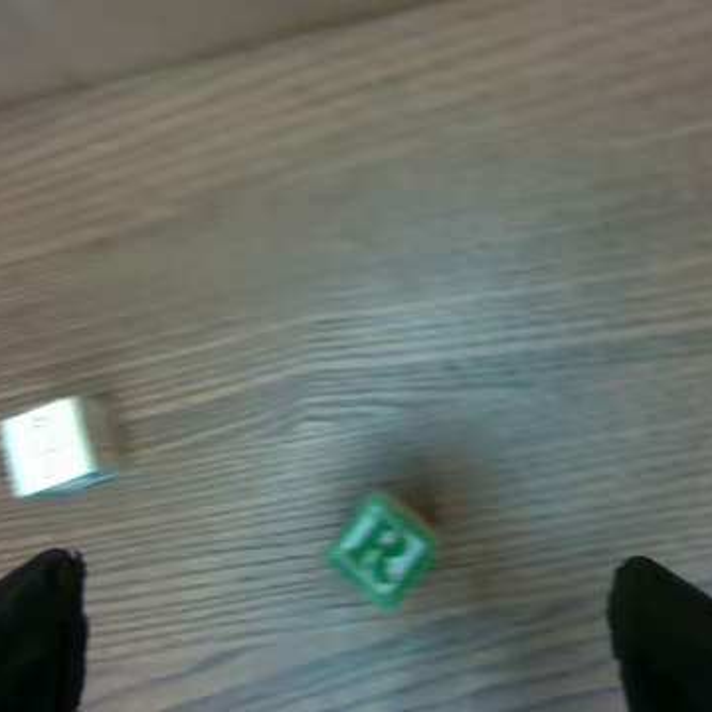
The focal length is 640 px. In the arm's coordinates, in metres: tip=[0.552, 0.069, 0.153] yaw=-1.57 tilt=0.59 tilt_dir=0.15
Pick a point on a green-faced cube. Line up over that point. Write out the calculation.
Green-faced cube: pixel (382, 552)
Spot straight below the gripper: (403, 513)
Gap right in the image ≈ -0.007 m
Gap up in the image ≈ -0.013 m
Image right, in the arm's axes = (cos(yaw), sin(yaw)) = (cos(-1.57), sin(-1.57)) = (0.001, -1.000)
Image up, in the arm's axes = (-sin(yaw), cos(yaw)) = (1.000, 0.001)
Move = gap right · image right + gap up · image up = -0.007 · (0.001, -1.000) + (-0.013) · (1.000, 0.001) = (-0.013, 0.007) m
New position = tip + move = (0.552, 0.069) + (-0.013, 0.007) = (0.539, 0.076) m
Distance to move = √((-0.013)² + 0.007²) = 0.015 m
Already lined up (within 0.02 m)? 0.015 < 0.02, so yes
